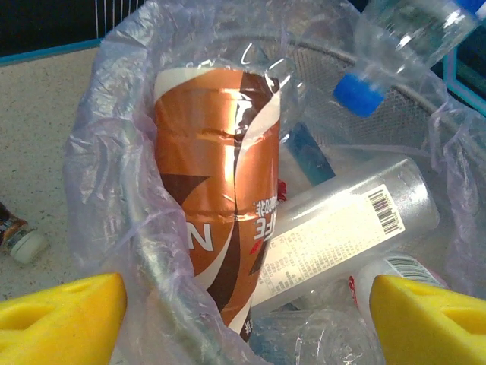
If the two objects switched spots, which would shift left in the camera's view, the white-labelled bottle at (342, 236) or the brown bottle label at (216, 175)?

the white-labelled bottle

Of the two ends of the x-interval covering the brown bottle label at (216, 175) and the white-labelled bottle at (342, 236), which, right or left, is set by the white-labelled bottle at (342, 236)?

right

If the robot collected items in top-down order as shown in the photo, which of the brown bottle label at (216, 175) or the white-labelled bottle at (342, 236) would be collected earlier?

the brown bottle label

Towing the brown bottle label at (216, 175) and the white-labelled bottle at (342, 236) away from the lens together, is the white-labelled bottle at (342, 236) the trailing one?

no

